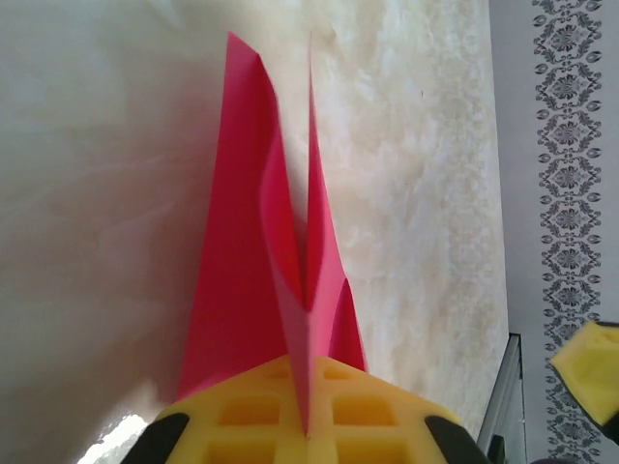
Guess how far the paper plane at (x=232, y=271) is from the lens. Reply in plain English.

It's roughly 0.114 m from the lens.

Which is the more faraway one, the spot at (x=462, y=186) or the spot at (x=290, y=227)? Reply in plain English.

The farther one is the spot at (x=462, y=186).

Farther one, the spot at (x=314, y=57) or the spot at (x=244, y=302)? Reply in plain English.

The spot at (x=314, y=57) is further.

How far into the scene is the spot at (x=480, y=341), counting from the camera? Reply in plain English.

Close to 0.393 m.

